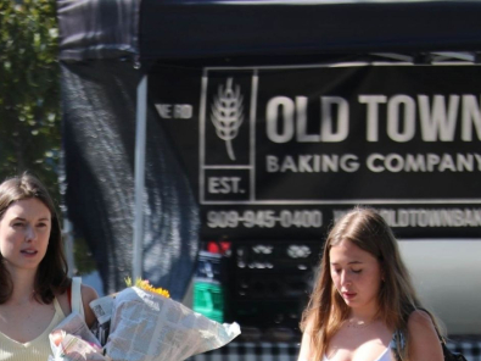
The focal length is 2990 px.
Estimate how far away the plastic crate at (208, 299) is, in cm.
2125.0
